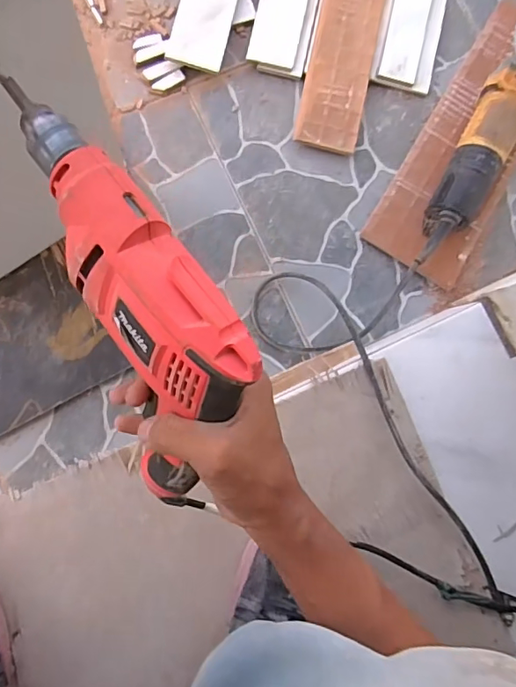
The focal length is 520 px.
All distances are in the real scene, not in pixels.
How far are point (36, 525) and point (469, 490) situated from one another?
0.456 meters

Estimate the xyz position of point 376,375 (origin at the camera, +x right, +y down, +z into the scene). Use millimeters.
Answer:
(124, 34, 568)

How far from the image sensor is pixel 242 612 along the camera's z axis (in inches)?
19.05

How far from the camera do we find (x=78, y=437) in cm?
59.5

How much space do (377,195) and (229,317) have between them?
0.473 meters

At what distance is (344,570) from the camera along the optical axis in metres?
0.319

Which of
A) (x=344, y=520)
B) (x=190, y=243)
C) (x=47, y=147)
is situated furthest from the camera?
(x=190, y=243)

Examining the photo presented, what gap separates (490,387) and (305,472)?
22.5cm

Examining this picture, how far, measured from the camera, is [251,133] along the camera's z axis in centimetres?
67.1

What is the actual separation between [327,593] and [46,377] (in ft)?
1.352

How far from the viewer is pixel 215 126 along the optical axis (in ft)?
2.170

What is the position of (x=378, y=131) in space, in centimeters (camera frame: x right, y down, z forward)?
(15.5, -27.9, 70.0)

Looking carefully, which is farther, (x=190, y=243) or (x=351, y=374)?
(x=190, y=243)

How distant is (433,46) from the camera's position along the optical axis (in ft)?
2.347

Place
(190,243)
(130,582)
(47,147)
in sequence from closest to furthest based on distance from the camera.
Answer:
(47,147)
(130,582)
(190,243)

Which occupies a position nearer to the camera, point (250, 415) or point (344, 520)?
point (250, 415)

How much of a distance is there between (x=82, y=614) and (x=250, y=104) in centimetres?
62.4

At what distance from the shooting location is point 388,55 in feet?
2.270

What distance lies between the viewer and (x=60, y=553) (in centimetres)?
49.7

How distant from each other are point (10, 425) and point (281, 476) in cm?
40.6

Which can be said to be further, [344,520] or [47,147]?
[344,520]

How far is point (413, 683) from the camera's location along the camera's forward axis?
176 mm

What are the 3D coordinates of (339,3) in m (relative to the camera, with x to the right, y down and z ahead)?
(0.105, -0.448, 0.695)
